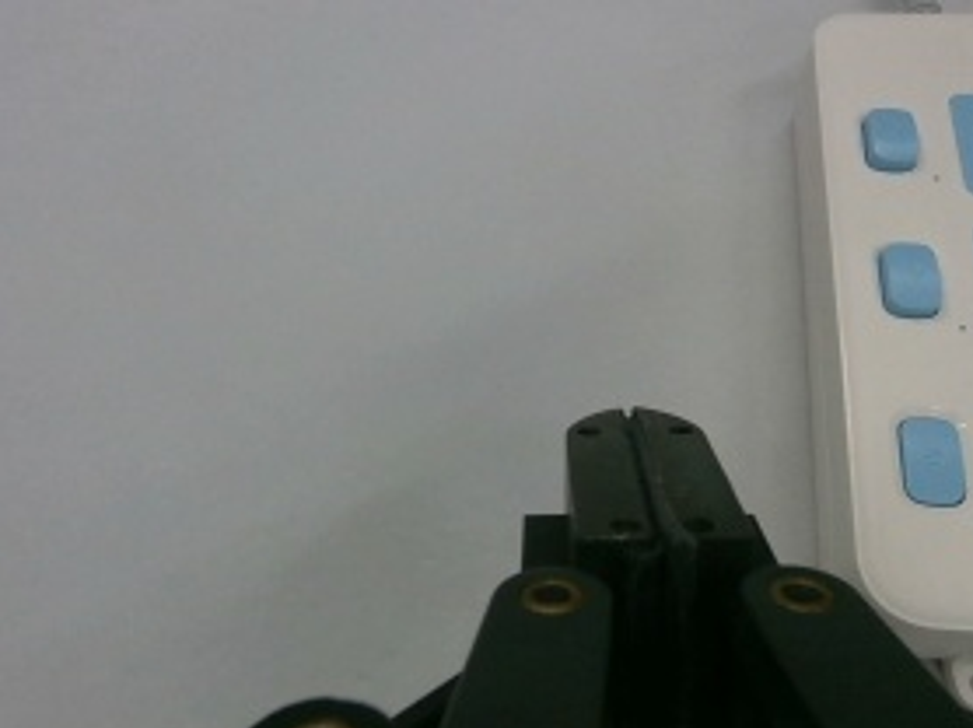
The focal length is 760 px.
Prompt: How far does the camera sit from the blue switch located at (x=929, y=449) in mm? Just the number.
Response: 148

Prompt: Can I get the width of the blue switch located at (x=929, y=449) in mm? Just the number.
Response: 11

